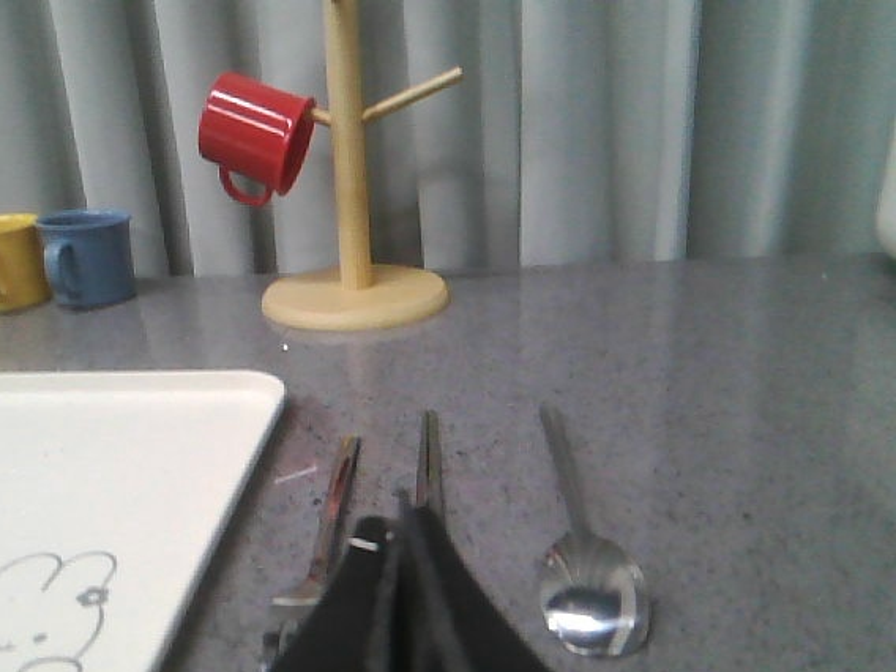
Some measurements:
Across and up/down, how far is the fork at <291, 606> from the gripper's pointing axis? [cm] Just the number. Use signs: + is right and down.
(-3.7, 10.2)
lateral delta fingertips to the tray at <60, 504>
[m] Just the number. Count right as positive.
-0.149
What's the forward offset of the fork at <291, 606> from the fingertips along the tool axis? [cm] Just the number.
12.3
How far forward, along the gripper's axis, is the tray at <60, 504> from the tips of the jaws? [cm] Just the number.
20.3
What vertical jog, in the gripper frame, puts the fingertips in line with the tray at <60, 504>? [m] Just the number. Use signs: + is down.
0.110
